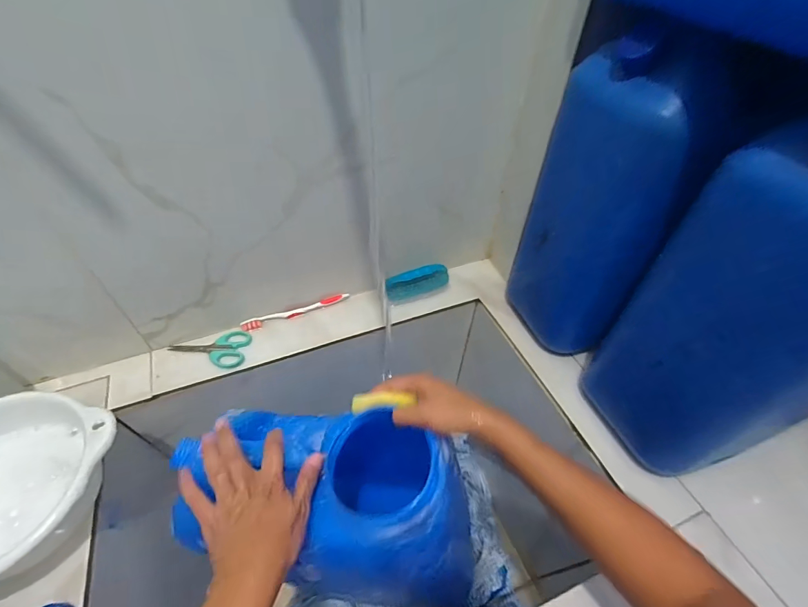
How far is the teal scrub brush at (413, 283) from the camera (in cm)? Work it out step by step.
Edges: (386, 291), (448, 273)
Real span across the view ≈ 11.1 cm
Span in the image = √((448 − 386)² + (291 − 273)²) = 65 px
Focal length ≈ 390 px
Distance = focal length × real span ÷ span in the image = 390 × 11.1 ÷ 65 = 66.6 cm
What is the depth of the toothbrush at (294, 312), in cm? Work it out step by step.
Edges: (240, 328), (349, 294)
Real span across the view ≈ 18.9 cm
Span in the image = √((349 − 240)² + (328 − 294)²) = 114 px
Distance = focal length × real span ÷ span in the image = 390 × 18.9 ÷ 114 = 64.7 cm
